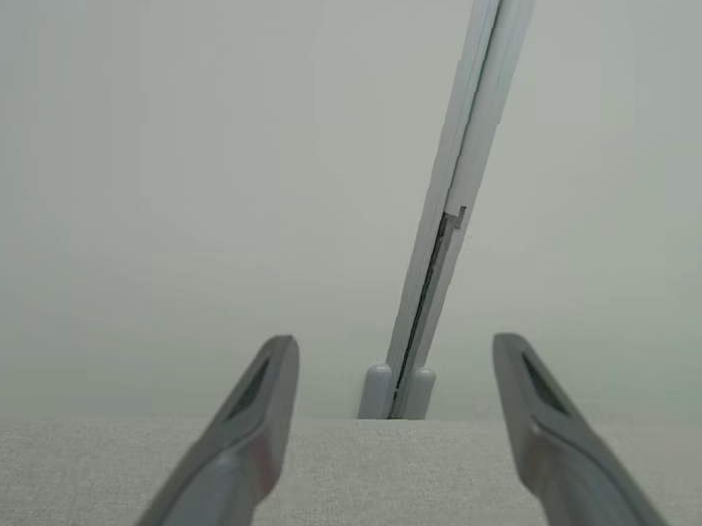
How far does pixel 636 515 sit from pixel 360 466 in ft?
1.083

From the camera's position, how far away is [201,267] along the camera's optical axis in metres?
0.641

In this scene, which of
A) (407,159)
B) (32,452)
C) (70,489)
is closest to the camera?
(70,489)

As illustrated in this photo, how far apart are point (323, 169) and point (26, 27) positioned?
32.0 cm

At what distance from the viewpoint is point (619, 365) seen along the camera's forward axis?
2.632 feet

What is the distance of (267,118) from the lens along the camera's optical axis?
0.590 meters

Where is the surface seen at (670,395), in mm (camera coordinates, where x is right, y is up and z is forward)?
(604, -248, 846)

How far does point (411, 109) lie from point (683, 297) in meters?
0.561

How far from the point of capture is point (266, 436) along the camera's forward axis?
0.083m

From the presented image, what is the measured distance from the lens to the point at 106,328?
65.1cm

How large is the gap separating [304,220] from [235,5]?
0.240 m

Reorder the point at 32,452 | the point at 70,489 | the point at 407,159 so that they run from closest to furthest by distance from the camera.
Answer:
1. the point at 70,489
2. the point at 32,452
3. the point at 407,159

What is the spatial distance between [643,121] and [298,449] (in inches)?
24.46

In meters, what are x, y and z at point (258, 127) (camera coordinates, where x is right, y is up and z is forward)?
(-0.104, 0.153, 0.593)

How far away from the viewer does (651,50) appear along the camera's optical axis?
617mm

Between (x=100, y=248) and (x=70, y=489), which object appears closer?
(x=70, y=489)

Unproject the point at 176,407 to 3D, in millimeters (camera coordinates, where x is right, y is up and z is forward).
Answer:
(-246, -205, 704)

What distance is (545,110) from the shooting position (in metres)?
0.631

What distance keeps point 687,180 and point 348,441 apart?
64.3cm

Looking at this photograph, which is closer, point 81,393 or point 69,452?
point 69,452

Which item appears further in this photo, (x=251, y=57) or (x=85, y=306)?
(x=85, y=306)

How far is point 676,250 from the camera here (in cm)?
73.1

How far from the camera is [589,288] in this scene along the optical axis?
737 mm
